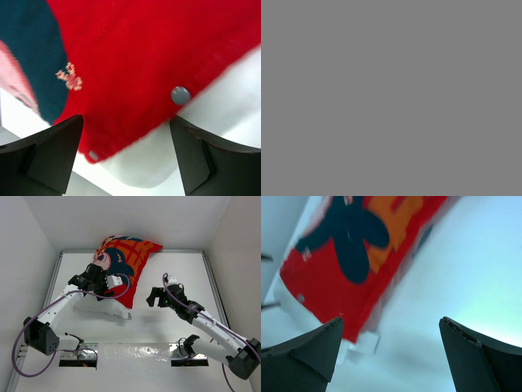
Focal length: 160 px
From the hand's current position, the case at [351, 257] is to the left.
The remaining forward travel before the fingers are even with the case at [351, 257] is 7.6 inches.
